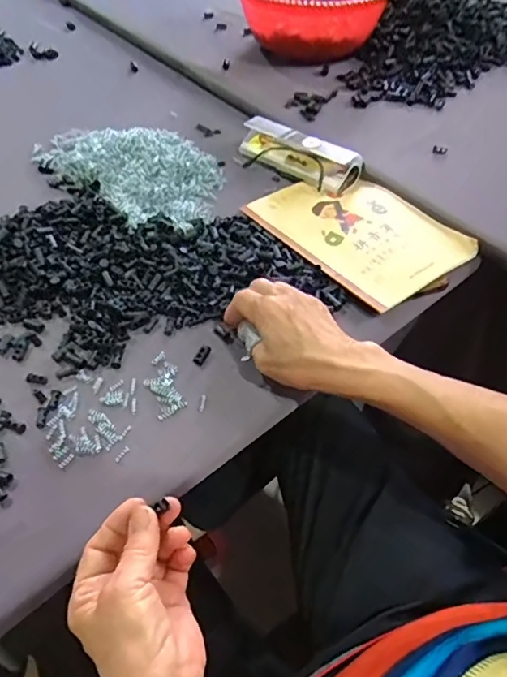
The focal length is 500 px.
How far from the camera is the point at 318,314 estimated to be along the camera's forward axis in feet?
1.292

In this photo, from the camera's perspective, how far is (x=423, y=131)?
2.093 ft

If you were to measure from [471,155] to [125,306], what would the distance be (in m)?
0.453

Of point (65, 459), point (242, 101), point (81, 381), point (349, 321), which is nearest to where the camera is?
point (65, 459)

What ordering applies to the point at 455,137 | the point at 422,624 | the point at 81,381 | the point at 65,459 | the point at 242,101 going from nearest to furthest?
the point at 422,624 < the point at 65,459 < the point at 81,381 < the point at 455,137 < the point at 242,101

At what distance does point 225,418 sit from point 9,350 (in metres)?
0.208

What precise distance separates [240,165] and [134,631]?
54.0 cm

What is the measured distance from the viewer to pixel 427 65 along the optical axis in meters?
0.740

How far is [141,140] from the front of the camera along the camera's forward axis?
62.9 cm

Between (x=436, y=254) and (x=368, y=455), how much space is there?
0.213 meters

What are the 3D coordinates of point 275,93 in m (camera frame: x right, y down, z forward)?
(0.032, -0.337, 0.727)

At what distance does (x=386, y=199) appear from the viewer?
560 millimetres

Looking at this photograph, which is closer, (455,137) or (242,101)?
(455,137)

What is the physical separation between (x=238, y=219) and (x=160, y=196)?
0.100 m

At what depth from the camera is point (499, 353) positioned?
22.40 inches

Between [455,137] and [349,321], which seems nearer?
[349,321]

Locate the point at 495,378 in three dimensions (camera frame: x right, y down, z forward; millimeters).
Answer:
(292, 50, 589)

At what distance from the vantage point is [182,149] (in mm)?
624

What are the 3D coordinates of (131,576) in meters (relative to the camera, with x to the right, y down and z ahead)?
(-0.069, 0.135, 0.272)

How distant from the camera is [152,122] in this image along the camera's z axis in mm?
731

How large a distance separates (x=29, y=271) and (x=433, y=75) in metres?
0.600

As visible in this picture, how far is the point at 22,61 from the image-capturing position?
0.858m

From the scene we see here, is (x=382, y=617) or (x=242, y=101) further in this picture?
(x=242, y=101)
